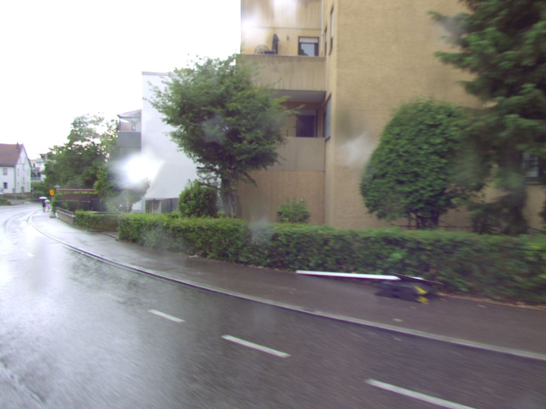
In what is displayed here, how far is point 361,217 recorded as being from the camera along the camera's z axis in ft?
42.6

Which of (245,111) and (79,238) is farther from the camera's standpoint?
(79,238)

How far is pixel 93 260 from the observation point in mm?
13089

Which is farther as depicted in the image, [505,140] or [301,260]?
[301,260]

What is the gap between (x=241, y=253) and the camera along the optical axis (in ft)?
34.7

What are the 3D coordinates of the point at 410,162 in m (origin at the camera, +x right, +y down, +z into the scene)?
(3.05, -0.91, 9.49)

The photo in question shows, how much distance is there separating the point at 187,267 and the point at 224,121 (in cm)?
419

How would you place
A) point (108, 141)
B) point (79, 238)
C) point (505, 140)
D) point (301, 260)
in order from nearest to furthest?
point (505, 140) < point (301, 260) < point (79, 238) < point (108, 141)

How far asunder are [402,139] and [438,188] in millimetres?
1416

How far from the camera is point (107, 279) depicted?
23.6 metres

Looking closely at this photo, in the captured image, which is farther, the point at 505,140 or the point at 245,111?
the point at 245,111

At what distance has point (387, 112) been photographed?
1283cm

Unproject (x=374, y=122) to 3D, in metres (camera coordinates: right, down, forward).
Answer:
(3.02, -2.38, 12.83)

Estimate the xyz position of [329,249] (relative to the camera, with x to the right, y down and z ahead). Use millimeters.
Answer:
(1107, 848, 8433)

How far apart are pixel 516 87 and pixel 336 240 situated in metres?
3.92

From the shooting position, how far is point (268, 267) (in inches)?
394

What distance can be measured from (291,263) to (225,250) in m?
2.44

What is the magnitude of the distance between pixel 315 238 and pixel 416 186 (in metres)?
2.59

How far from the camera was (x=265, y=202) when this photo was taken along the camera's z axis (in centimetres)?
1549

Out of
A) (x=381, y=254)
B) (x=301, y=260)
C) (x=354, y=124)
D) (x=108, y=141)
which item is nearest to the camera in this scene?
(x=381, y=254)

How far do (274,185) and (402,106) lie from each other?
620 cm

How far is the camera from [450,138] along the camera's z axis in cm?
945

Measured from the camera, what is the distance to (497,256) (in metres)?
6.21
